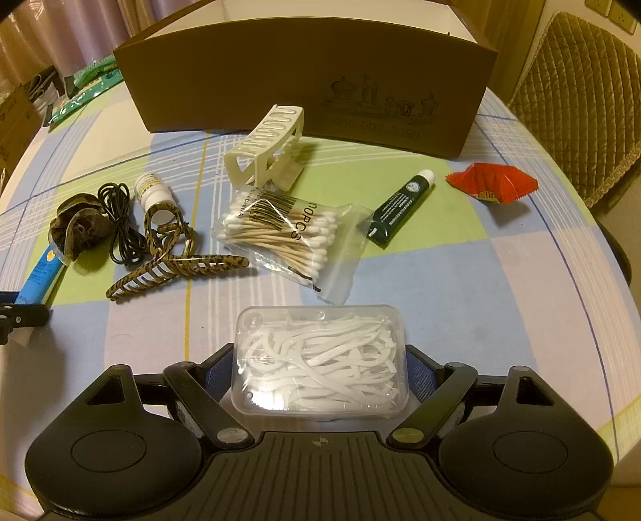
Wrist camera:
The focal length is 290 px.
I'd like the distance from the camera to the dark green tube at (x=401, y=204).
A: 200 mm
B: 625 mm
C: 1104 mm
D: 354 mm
A
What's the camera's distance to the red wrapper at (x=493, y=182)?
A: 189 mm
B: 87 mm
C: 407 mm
A
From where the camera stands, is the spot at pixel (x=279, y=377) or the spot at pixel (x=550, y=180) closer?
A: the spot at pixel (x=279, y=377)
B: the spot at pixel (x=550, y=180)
A
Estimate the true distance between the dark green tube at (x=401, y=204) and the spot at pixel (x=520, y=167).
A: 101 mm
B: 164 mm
B
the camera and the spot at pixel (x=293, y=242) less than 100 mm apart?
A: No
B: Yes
A
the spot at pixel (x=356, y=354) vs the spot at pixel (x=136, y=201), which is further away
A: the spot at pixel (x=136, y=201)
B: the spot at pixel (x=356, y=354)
A
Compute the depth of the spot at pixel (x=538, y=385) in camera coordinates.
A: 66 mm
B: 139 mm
A
